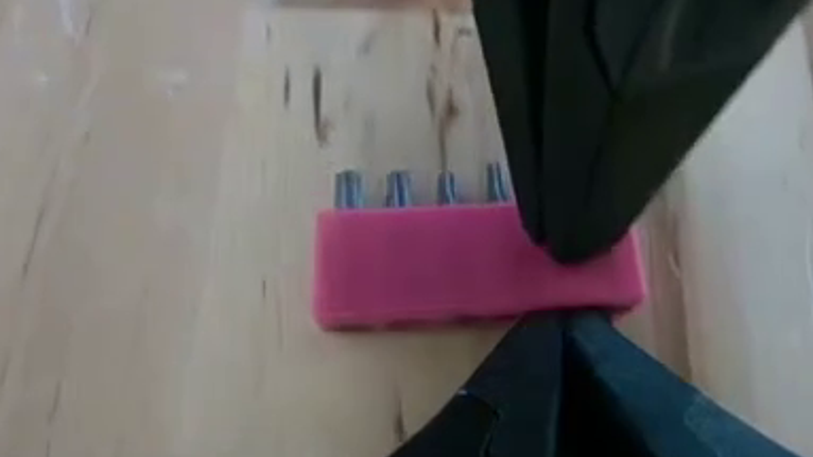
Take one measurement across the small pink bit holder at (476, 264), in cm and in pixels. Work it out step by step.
Physical size ~ 4.7 cm
Opposite edges: (315, 271), (640, 259)
Apparent size = sqrt((640 - 315)**2 + (271 - 259)**2) = 325 px
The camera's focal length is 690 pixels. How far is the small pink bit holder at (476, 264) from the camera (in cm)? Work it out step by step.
Depth = focal length * physical size / apparent size = 690 * 4.7 / 325 = 10.0 cm
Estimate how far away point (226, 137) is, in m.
0.113
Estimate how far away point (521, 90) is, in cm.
7.0
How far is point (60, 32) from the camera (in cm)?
11.9
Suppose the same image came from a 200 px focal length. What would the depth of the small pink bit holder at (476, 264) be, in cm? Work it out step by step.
Depth = focal length * physical size / apparent size = 200 * 4.7 / 325 = 2.9 cm
